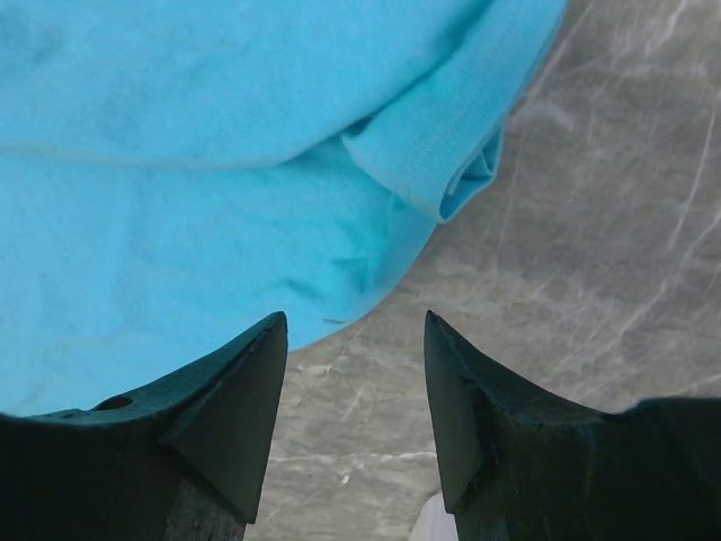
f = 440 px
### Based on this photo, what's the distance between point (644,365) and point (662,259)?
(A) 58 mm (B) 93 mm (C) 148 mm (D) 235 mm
(A)

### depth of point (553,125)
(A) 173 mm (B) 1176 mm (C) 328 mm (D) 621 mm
(A)

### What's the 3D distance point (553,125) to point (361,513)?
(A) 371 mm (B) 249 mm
(B)

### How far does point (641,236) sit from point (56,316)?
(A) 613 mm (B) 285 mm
(B)

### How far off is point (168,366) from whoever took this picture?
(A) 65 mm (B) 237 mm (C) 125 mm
(B)

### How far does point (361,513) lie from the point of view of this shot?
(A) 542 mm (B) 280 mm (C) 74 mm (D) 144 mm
(B)

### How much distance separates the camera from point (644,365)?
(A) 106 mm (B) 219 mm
(B)

